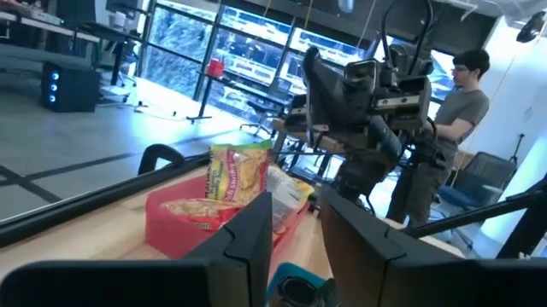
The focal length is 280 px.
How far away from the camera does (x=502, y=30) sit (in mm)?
3509

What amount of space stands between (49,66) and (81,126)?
2.450ft

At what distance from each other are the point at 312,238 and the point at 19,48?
11.508 ft

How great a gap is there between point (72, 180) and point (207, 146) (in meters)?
1.69

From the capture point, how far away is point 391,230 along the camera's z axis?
72mm

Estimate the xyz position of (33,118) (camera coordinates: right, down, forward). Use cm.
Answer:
(-228.1, -35.3, 258.6)

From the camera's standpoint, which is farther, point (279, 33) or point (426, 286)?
point (279, 33)

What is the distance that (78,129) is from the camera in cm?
271.6

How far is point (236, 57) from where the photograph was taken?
14.685ft

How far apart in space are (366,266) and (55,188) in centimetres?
221.6

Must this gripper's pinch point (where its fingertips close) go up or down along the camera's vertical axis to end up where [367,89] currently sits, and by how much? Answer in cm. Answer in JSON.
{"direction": "up", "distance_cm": 9.4}

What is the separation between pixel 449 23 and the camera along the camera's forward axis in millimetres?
3748

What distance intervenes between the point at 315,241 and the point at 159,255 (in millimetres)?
298

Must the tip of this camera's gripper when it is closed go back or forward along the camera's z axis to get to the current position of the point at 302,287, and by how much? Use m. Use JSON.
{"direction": "forward", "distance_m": 0.131}

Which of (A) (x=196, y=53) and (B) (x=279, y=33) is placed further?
(A) (x=196, y=53)

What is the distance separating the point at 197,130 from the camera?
3913 mm

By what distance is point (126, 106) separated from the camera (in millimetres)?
3971

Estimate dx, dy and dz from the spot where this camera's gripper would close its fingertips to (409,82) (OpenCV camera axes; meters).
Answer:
(0.136, -0.099, 0.189)

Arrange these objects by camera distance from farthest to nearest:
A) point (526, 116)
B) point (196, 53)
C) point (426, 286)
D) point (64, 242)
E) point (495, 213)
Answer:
point (196, 53) → point (526, 116) → point (495, 213) → point (64, 242) → point (426, 286)

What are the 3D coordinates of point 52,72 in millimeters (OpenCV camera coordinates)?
(-2333, -883, 2867)

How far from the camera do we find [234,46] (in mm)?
4462

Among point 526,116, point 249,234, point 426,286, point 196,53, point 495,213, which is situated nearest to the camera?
point 426,286

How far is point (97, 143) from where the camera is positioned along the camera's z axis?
100.65 inches

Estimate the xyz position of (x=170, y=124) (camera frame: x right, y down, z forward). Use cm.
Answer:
(-146.9, -45.1, 387.4)

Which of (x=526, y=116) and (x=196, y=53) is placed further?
(x=196, y=53)

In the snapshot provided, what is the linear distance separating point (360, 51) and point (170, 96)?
3123 millimetres

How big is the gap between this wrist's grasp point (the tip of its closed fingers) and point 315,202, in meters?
0.59
